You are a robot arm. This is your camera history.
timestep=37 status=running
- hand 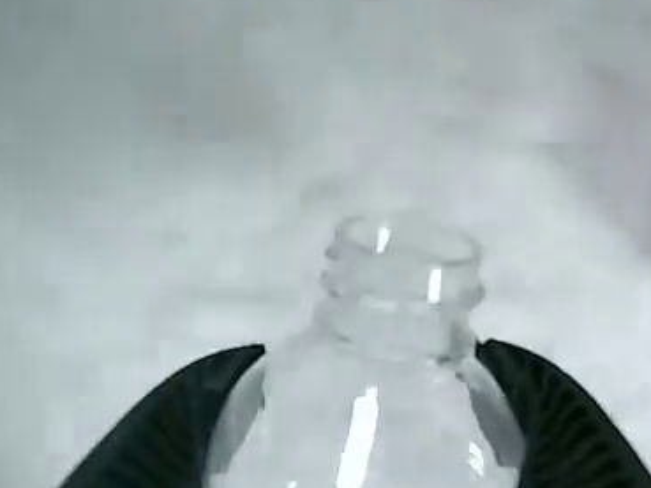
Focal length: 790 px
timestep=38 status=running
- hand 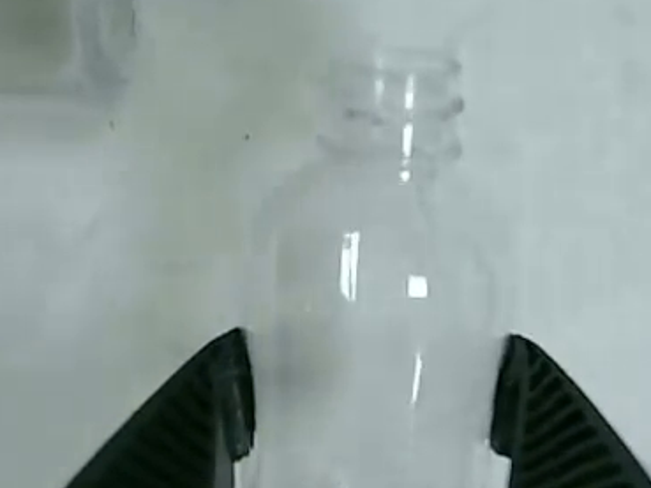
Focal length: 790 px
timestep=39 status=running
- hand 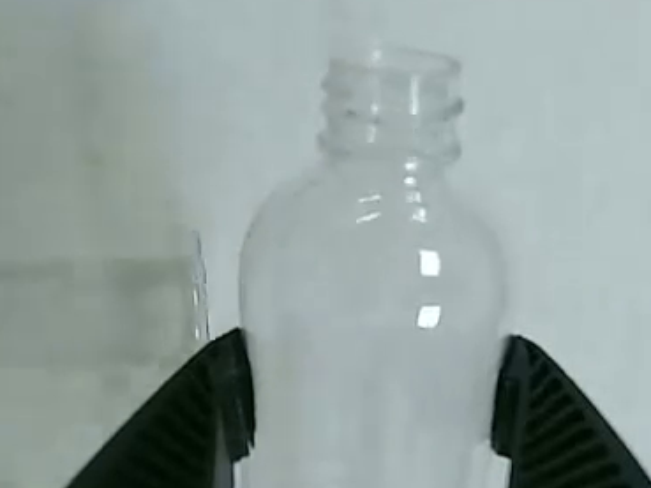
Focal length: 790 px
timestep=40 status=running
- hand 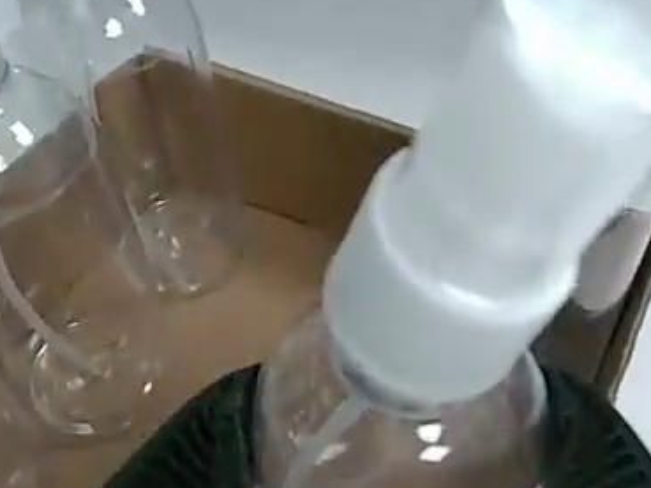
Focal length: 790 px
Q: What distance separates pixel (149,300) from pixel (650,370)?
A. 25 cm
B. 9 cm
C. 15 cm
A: C. 15 cm
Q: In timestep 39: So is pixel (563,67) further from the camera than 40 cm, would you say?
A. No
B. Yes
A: A. No
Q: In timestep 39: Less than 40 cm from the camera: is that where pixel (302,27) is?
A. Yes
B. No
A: A. Yes
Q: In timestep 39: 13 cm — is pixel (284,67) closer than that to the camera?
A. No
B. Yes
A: A. No
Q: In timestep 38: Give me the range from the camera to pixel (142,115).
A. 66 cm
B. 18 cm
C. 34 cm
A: B. 18 cm
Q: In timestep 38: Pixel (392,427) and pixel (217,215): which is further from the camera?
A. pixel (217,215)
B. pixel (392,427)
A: A. pixel (217,215)
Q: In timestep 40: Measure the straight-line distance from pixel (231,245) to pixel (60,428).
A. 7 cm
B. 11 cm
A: A. 7 cm
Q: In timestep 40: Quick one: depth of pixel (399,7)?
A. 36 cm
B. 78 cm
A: A. 36 cm
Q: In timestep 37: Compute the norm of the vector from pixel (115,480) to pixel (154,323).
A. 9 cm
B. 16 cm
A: A. 9 cm
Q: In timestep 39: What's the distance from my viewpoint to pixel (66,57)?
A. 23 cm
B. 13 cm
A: A. 23 cm
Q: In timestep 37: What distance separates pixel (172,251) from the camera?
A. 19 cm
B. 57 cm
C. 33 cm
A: A. 19 cm
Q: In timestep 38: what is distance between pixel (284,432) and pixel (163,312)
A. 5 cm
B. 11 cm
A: A. 5 cm
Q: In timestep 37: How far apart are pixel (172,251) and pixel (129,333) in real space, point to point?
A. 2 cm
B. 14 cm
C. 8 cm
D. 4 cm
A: A. 2 cm
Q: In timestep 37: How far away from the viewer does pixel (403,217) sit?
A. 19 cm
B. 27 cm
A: A. 19 cm
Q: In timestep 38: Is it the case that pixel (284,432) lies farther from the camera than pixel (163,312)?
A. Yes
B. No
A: B. No
